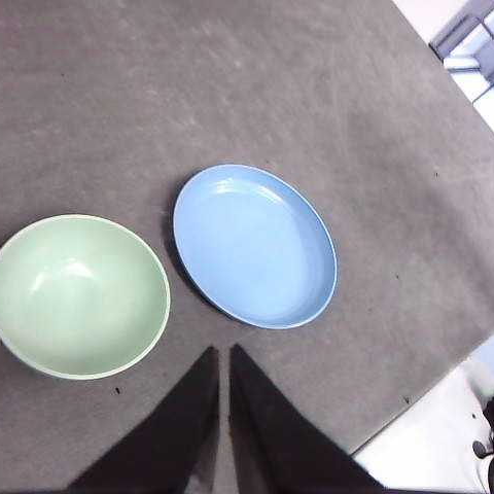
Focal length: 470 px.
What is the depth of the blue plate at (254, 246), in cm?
51.4
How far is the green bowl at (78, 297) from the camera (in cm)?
38.4
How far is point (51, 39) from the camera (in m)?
0.547
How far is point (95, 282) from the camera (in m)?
0.416
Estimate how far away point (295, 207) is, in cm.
56.9
